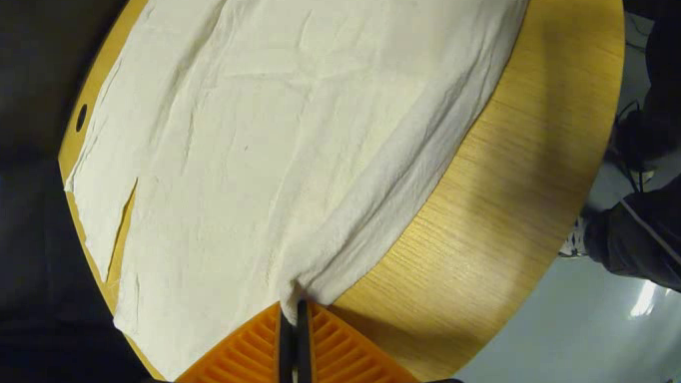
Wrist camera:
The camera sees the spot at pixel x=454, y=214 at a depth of 11.8 cm.
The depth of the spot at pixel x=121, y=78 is 31.9 cm.
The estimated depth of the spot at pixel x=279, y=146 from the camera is 16.2 cm.
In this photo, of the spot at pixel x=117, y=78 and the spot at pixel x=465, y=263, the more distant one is the spot at pixel x=117, y=78.
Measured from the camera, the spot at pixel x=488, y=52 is 11.1 cm away.
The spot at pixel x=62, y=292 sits 46.6 cm from the camera.
